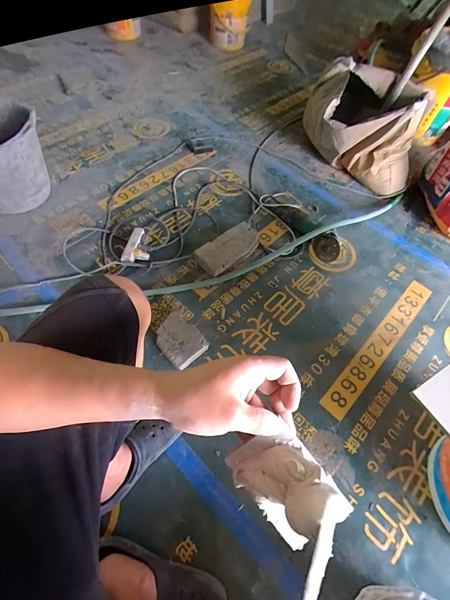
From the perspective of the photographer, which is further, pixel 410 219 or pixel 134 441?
pixel 410 219

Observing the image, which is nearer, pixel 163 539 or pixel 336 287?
pixel 163 539

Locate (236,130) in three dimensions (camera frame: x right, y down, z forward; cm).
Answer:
(5.4, -76.9, 133.8)

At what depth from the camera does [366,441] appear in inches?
28.07

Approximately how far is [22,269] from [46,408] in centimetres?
77.1

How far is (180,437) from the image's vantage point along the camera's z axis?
2.282 ft

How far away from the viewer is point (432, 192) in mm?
1119

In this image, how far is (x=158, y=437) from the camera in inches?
25.25

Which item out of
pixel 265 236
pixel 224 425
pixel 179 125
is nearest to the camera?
pixel 224 425

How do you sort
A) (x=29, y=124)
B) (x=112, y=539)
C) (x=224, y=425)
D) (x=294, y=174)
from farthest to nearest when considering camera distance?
(x=294, y=174) > (x=29, y=124) > (x=112, y=539) > (x=224, y=425)

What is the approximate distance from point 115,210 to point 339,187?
89.3 centimetres

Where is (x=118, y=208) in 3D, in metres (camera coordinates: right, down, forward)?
(-0.374, -0.320, 1.037)

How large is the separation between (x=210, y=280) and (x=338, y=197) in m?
0.67

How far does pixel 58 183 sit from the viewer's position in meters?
1.06

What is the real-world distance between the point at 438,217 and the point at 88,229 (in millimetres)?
1254

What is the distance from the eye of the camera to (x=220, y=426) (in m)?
0.25

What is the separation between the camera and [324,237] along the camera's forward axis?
95.9 centimetres

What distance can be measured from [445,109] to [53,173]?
62.44 inches

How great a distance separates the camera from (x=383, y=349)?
2.754 feet

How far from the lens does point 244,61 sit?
1.64 meters

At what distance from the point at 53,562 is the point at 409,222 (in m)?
1.31

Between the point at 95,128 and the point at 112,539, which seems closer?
the point at 112,539

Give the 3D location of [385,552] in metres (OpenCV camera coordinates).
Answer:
(0.327, 0.515, 0.604)
